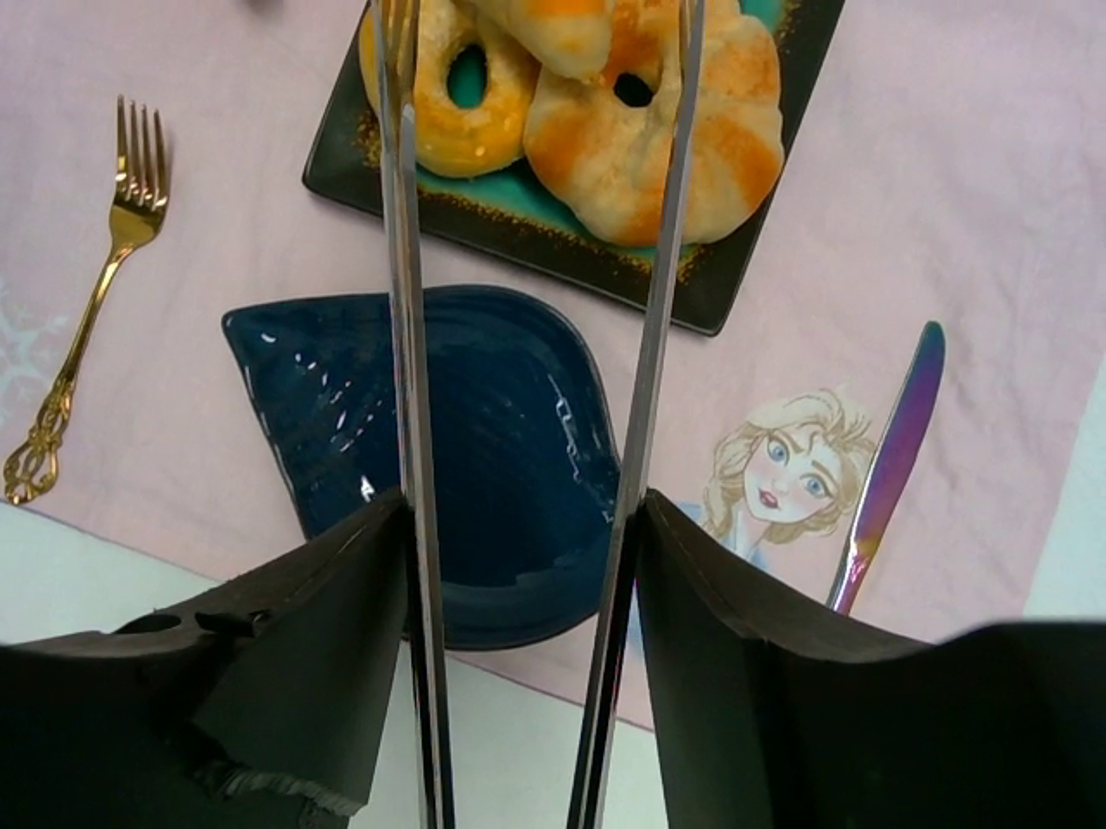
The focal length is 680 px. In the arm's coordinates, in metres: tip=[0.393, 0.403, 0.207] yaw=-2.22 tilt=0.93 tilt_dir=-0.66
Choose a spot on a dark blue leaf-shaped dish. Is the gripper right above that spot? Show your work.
Dark blue leaf-shaped dish: pixel (524, 444)
Going straight down, the gripper lands at: (532, 475)
Gap right in the image ≈ -0.004 m
Gap up in the image ≈ 0.014 m
Image right, in the arm's axes = (cos(yaw), sin(yaw)) = (cos(-2.22), sin(-2.22)) = (-0.605, -0.797)
Image up, in the arm's axes = (-sin(yaw), cos(yaw)) = (0.797, -0.605)
Move = gap right · image right + gap up · image up = -0.004 · (-0.605, -0.797) + 0.014 · (0.797, -0.605) = (0.014, -0.005) m
Goal = tip + move = (0.393, 0.403) + (0.014, -0.005) = (0.407, 0.398) m
Length of the move = √(0.014² + (-0.005)²) = 0.015 m
Lined up (within 0.02 m)? 0.015 < 0.02, so yes
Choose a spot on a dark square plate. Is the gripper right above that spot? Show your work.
Dark square plate: pixel (502, 215)
Going straight down, the gripper lands at: (532, 475)
Gap right in the image ≈ -0.017 m
Gap up in the image ≈ 0.122 m
Image right, in the arm's axes = (cos(yaw), sin(yaw)) = (cos(-2.22), sin(-2.22)) = (-0.605, -0.797)
Image up, in the arm's axes = (-sin(yaw), cos(yaw)) = (0.797, -0.605)
Move = gap right · image right + gap up · image up = -0.017 · (-0.605, -0.797) + 0.122 · (0.797, -0.605) = (0.108, -0.060) m
Goal = tip + move = (0.393, 0.403) + (0.108, -0.060) = (0.501, 0.343) m
Length of the move = √(0.108² + (-0.060)²) = 0.124 m
Lined up (within 0.02 m)? 0.124 ≥ 0.02, so no
